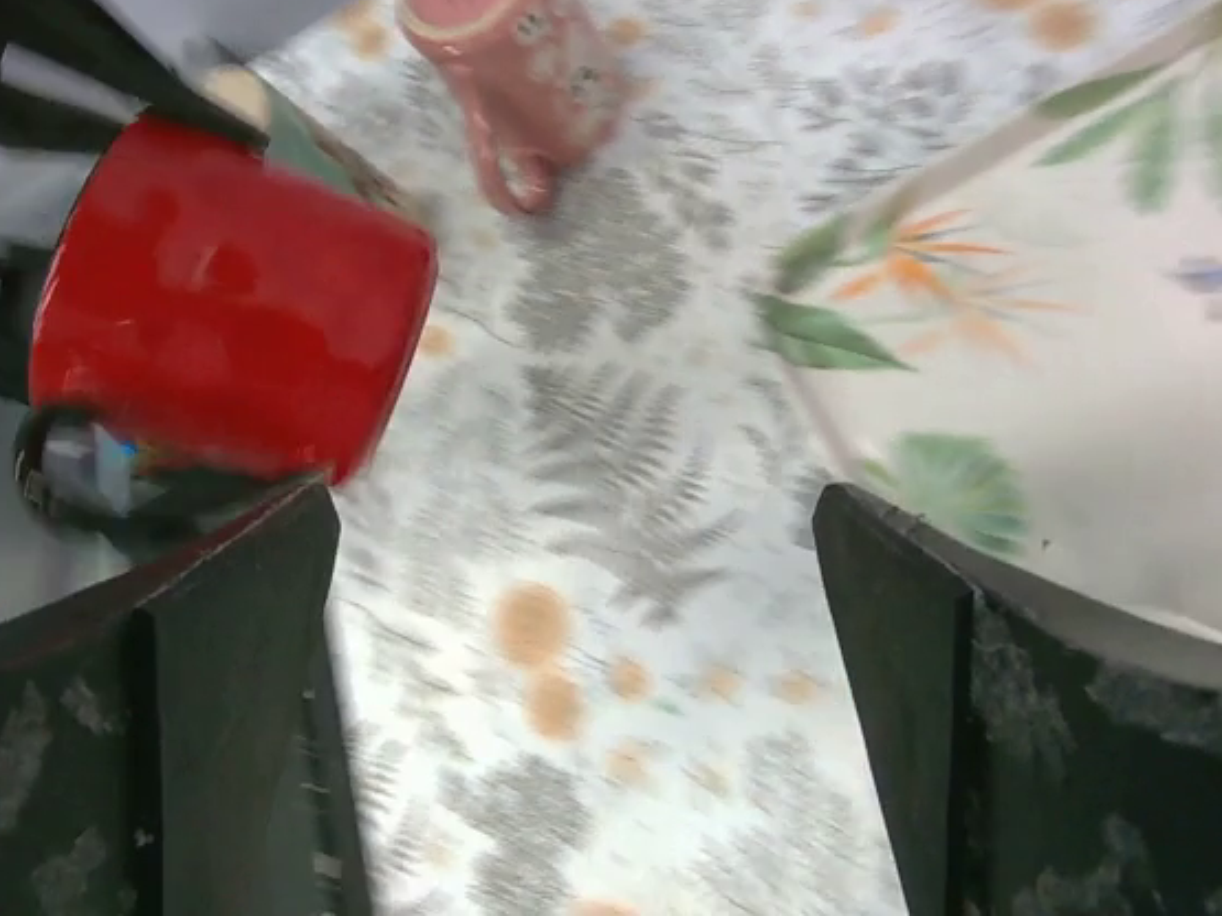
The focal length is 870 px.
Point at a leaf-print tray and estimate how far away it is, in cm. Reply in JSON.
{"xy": [1022, 342], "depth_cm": 37.9}
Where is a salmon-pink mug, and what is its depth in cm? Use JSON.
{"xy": [494, 12], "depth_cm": 40.6}
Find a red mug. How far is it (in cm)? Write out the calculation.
Location: (234, 309)
Endpoints: (57, 247), (406, 369)
Apparent size = √((406 − 57)² + (369 − 247)²) = 370 px
Physical size ≈ 8.4 cm
Depth = focal length × physical size / apparent size = 870 × 8.4 / 370 = 19.8 cm
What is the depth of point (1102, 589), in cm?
33.9
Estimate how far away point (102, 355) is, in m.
0.20
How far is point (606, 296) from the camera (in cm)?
47.2
